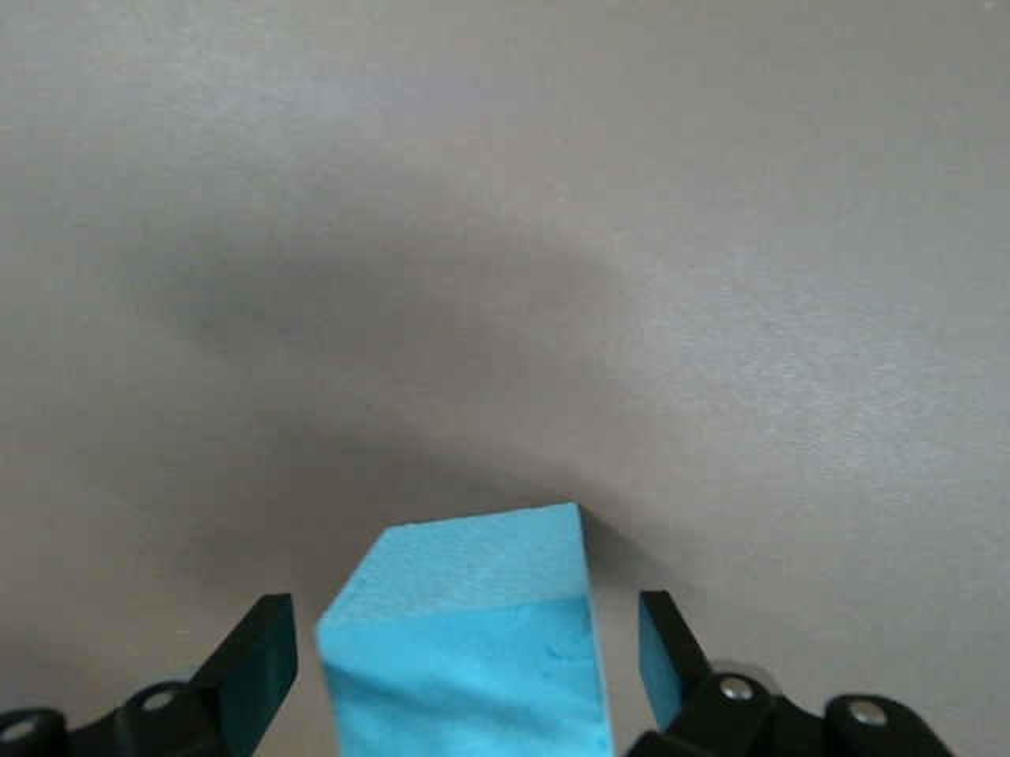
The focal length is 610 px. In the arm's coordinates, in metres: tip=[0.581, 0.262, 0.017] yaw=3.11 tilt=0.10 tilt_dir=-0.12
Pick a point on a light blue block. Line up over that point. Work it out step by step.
Light blue block: at (458, 637)
Spot straight below the gripper: (468, 603)
Offset right in the picture ~ 0.004 m
Offset up in the picture ~ 0.012 m (measured in the arm's xy plane; from this camera angle, the point appears below the landing spot)
Picture right, in the arm's axes = (cos(yaw), sin(yaw)) = (cos(3.11), sin(3.11)) = (-1.000, 0.032)
Picture up, in the arm's axes = (-sin(yaw), cos(yaw)) = (-0.032, -1.000)
Move = offset right * picture right + offset up * picture up = 0.004 * (-1.000, 0.032) + 0.012 * (-0.032, -1.000) = (-0.004, -0.012) m
New position = tip + move = (0.581, 0.262) + (-0.004, -0.012) = (0.577, 0.250) m
Length of the move = sqrt((-0.004)**2 + (-0.012)**2) = 0.013 m
Lined up before moving (within 0.02 m)? 0.013 < 0.02, so yes
